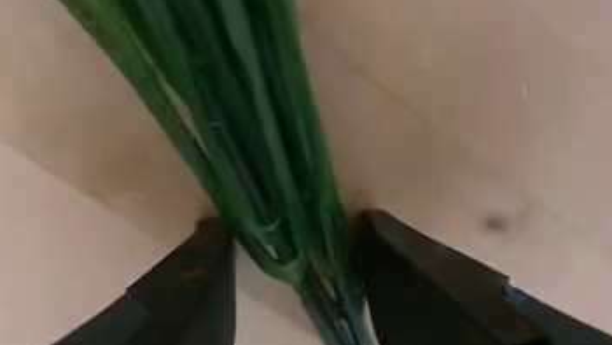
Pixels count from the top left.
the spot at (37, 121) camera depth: 98 mm
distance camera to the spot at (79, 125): 99 mm
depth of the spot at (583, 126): 110 mm
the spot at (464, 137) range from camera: 108 mm
